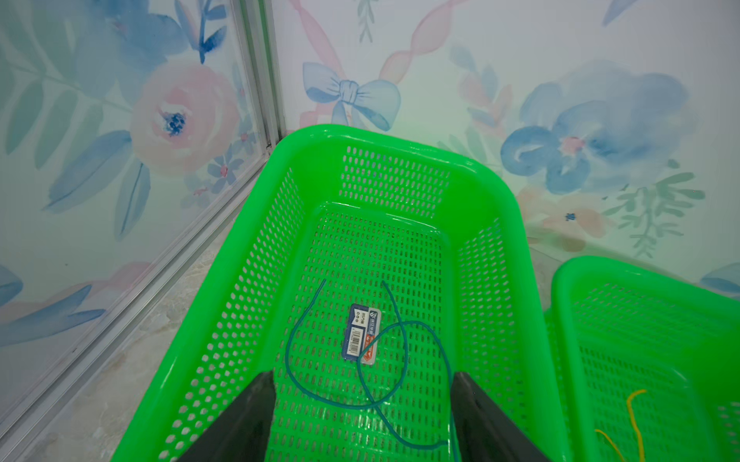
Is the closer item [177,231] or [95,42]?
[95,42]

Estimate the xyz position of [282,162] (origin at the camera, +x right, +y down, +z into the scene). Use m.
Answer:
(-0.090, -0.065, 0.267)

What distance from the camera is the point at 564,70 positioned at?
9.96 inches

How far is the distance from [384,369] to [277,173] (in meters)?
0.214

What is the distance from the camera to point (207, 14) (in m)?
0.277

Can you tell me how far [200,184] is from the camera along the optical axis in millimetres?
352

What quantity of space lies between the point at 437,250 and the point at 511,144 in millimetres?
150

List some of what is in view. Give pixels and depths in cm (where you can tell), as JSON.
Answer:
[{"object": "printed label", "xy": [361, 336], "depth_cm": 27.5}, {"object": "dark green cable", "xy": [290, 339]}]

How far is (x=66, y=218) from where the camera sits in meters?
0.227

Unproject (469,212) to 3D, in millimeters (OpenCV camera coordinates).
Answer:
(121, -21, 321)

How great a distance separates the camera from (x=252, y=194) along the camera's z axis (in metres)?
0.238

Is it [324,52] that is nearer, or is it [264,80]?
[324,52]

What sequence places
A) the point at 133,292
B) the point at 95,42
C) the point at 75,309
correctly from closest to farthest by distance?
the point at 95,42, the point at 75,309, the point at 133,292

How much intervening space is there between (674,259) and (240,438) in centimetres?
49.6

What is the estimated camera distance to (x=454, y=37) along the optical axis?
0.879ft

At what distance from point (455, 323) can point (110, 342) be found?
0.359 m

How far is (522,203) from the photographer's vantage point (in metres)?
0.365

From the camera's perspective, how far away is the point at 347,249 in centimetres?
32.6
